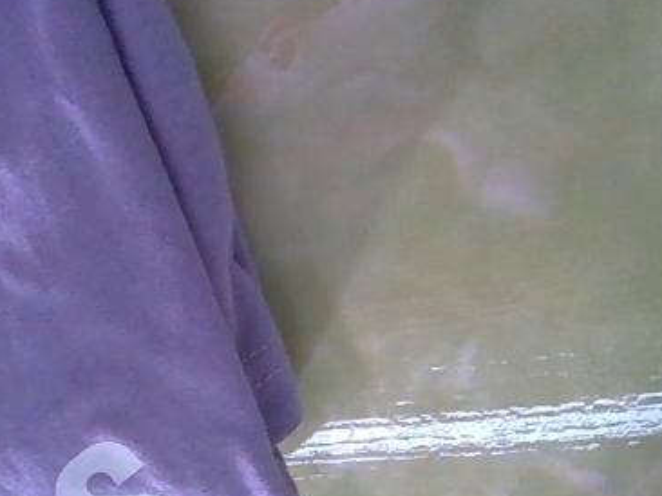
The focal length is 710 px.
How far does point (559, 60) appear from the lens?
14.3cm

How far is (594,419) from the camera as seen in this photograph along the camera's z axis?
0.159 meters

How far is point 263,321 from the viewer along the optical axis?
16.7cm

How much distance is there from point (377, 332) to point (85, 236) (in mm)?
71

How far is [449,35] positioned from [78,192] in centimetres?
8.6

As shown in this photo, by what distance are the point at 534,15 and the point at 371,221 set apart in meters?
0.053

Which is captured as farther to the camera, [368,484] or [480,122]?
[368,484]

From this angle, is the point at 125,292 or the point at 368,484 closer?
the point at 125,292

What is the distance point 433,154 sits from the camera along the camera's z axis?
15.4 cm

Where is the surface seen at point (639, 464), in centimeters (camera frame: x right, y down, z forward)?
(6.7, 4.7, 15.8)

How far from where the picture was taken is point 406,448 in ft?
0.569

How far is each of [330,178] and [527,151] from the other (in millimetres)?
42

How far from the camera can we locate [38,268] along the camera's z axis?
0.159m

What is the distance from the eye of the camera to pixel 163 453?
0.155m

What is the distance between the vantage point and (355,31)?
15.2 centimetres

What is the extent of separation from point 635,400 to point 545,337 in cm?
2.3

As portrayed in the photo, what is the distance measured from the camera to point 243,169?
16.7 centimetres

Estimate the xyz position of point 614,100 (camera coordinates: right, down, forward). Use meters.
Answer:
(0.054, -0.028, 0.142)

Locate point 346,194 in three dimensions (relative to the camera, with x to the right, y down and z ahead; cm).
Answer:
(0.3, -1.2, 16.1)

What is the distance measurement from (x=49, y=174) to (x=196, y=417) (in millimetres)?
64

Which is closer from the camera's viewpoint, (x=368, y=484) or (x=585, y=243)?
(x=585, y=243)
